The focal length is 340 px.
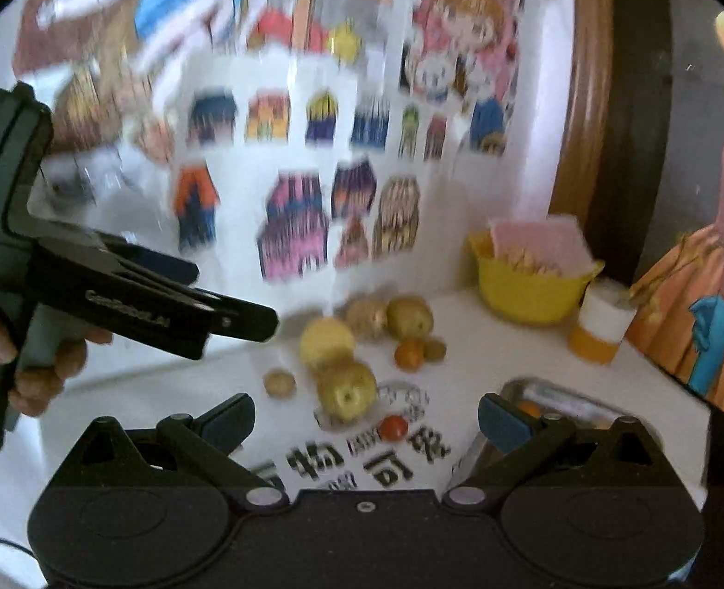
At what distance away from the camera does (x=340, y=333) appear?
0.336 m

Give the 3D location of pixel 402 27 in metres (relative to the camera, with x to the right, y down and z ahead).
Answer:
(0.044, -0.305, 0.305)

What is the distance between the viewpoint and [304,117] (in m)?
0.288

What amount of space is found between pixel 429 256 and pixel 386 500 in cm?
46.1

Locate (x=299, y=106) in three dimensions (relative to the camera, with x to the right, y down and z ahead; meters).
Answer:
(-0.057, -0.173, 0.280)

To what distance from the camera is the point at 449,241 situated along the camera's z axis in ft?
1.692

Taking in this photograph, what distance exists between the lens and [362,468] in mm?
250

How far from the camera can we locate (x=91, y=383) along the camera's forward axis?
0.264 metres

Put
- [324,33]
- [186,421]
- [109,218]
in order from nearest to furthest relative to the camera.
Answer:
[186,421] → [109,218] → [324,33]

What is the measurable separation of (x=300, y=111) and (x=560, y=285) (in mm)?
376

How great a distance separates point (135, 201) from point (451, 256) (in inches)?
17.52

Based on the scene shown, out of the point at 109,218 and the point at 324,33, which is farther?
the point at 324,33

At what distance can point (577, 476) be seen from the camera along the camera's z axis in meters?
0.053

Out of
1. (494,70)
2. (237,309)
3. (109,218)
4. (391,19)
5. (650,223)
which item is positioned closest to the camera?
(237,309)

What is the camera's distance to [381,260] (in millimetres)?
430

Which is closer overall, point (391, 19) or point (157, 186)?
point (157, 186)

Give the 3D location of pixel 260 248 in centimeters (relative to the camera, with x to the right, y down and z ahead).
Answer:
(-9.9, -4.6, 32.7)

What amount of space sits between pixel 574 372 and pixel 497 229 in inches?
8.96

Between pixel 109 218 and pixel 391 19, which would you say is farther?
pixel 391 19

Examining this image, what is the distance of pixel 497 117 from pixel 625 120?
0.348 meters

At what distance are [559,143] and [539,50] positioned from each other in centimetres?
18.7

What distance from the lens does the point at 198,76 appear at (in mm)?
221

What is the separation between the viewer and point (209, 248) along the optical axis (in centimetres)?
29.8
